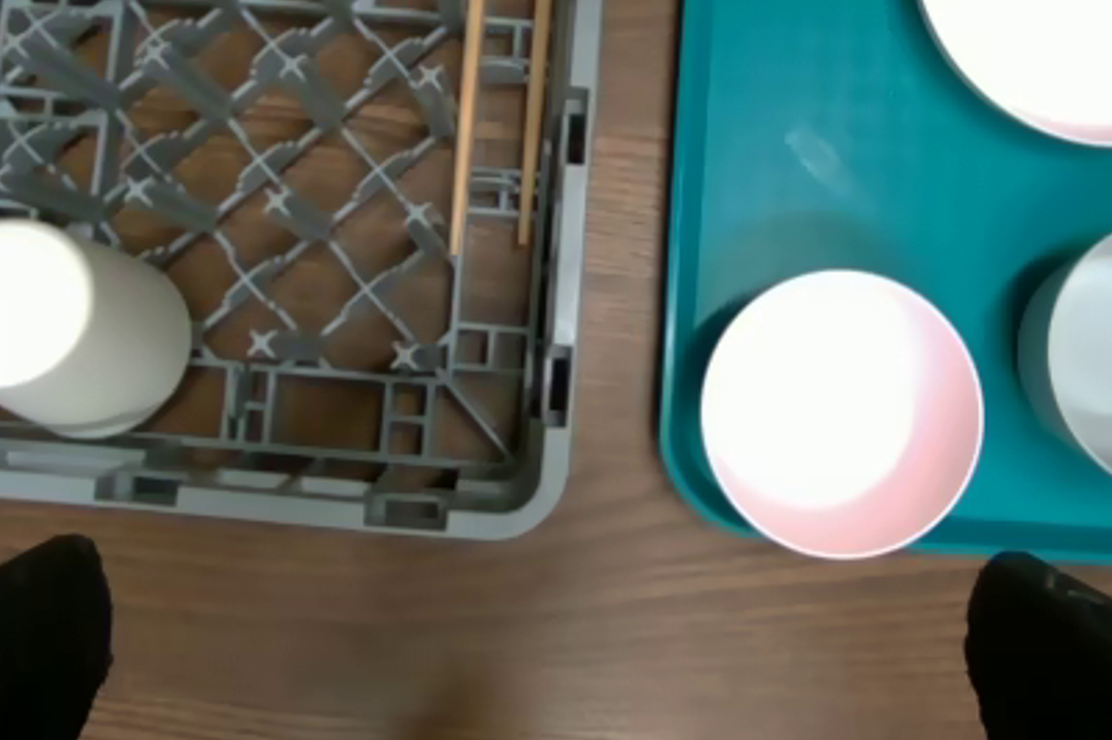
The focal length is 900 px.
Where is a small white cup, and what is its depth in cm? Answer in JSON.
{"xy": [42, 322], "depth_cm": 28.8}
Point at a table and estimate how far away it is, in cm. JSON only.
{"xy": [625, 600], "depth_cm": 41.4}
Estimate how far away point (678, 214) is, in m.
0.416
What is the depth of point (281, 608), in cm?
40.9
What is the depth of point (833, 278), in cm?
38.5
